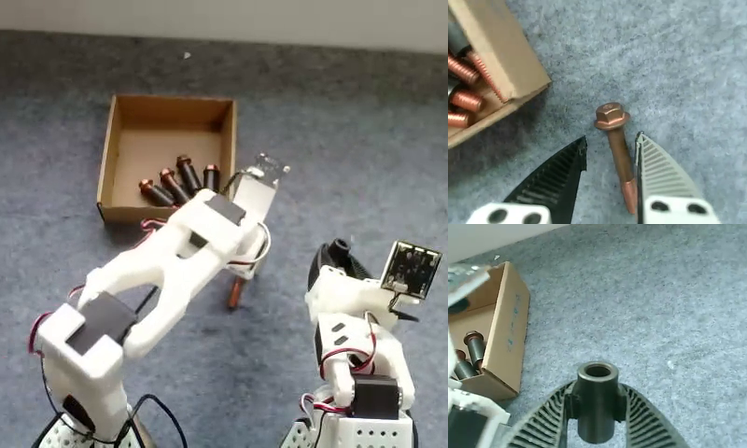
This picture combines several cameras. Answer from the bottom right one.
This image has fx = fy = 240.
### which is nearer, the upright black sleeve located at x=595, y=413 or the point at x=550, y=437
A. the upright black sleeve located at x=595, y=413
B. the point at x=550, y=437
B.

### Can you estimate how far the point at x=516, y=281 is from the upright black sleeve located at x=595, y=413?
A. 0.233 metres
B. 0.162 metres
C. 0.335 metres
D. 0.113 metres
A.

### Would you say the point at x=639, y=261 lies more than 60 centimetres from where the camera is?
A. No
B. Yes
A.

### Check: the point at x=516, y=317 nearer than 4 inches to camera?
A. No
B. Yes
A.

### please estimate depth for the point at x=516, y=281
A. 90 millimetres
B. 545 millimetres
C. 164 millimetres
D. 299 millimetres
D.

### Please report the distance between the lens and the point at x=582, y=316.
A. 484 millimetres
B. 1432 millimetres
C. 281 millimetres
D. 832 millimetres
C.

